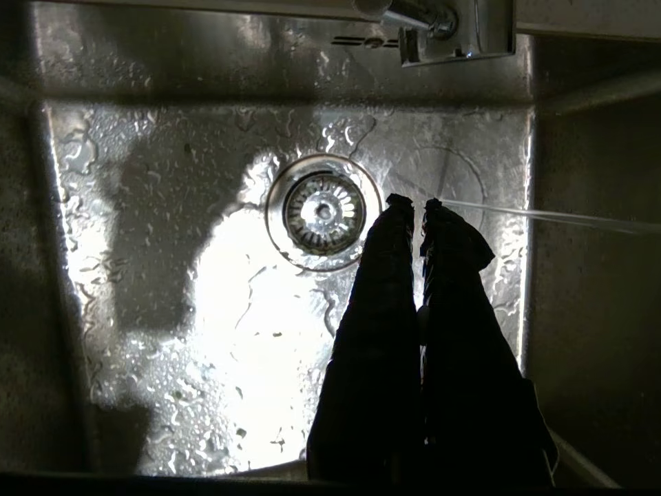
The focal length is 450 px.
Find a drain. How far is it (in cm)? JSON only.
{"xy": [323, 200], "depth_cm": 44.5}
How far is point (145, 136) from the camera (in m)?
0.39
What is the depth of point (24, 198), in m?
0.35
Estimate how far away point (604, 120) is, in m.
0.38
